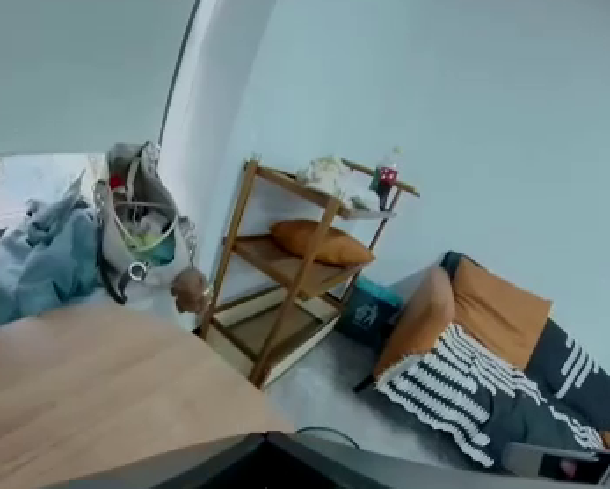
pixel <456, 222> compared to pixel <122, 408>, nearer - pixel <122, 408>
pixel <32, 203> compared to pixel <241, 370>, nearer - pixel <32, 203>
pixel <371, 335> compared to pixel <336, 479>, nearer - pixel <336, 479>
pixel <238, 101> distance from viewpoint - 56.4 centimetres
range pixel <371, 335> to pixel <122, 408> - 132.1 centimetres
